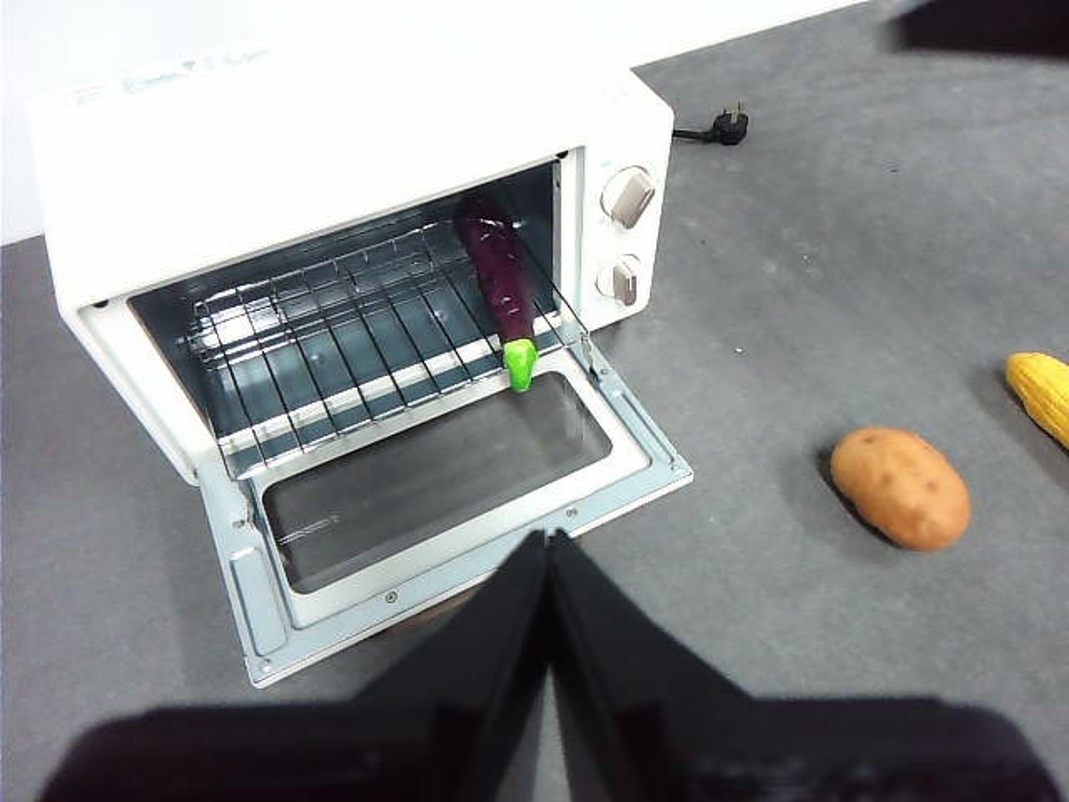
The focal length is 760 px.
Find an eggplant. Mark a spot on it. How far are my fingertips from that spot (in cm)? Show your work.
Where the fingertips would meet: pixel (553, 584), depth: about 12.3 cm
Eggplant: pixel (496, 273), depth: about 51.3 cm
Ahead = object depth - fingertip depth = 51.3 - 12.3 = 39.0 cm
Right of the fingertips: about -3.5 cm
Down from the fingertips: about -11.7 cm
Distance = sqrt(ahead^2 + right^2 + down^2) = sqrt(39.0^2 + (-3.5)^2 + (-11.7)^2) = 40.9 cm
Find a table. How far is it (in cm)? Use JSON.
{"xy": [785, 335], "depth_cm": 62.7}
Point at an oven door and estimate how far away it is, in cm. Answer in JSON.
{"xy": [453, 485], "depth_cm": 54.6}
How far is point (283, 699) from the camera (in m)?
0.46
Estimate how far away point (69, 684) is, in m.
0.47
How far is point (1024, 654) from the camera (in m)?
0.47
